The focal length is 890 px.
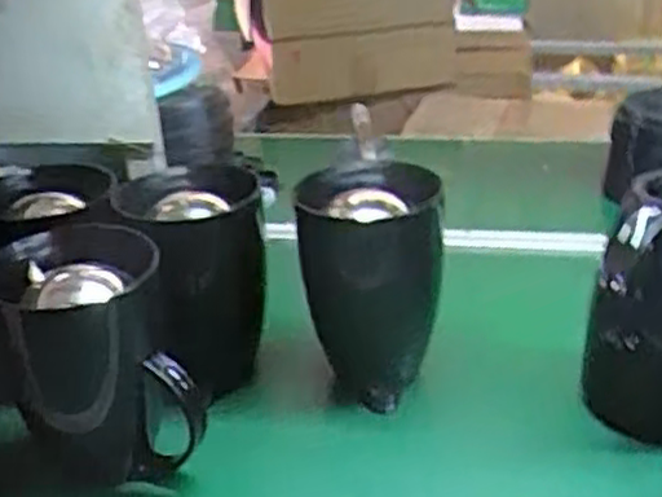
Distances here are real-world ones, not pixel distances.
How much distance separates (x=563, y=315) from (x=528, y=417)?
149 mm

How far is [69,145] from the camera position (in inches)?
42.51

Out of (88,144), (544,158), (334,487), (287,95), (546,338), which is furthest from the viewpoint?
(287,95)

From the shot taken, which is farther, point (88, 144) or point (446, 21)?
point (446, 21)

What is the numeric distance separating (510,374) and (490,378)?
1.9cm

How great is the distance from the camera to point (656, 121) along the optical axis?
111.3 centimetres

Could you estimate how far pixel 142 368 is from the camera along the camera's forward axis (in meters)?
0.679

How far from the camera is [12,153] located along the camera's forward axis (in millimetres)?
1118

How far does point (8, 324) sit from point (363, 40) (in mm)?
1348

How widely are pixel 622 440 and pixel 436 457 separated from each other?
155 millimetres

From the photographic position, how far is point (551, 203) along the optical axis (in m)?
1.487

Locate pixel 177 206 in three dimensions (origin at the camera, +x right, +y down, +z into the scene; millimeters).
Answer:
(-136, -37, 790)

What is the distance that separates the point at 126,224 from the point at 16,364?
0.138 meters

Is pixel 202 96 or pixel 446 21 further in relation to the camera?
pixel 446 21

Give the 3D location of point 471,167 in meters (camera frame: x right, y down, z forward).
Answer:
(0.227, -0.131, 1.436)

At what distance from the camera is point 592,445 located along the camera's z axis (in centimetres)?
73.5

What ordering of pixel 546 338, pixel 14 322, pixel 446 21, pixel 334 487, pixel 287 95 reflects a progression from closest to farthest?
pixel 14 322
pixel 334 487
pixel 546 338
pixel 446 21
pixel 287 95

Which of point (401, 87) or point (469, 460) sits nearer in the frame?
point (469, 460)

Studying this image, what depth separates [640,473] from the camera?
69.5 centimetres

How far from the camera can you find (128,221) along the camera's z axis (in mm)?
726

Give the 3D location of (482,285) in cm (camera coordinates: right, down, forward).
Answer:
(15.7, 3.8, 91.4)

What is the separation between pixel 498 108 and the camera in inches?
73.43

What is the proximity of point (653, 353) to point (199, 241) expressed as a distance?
39.1 cm
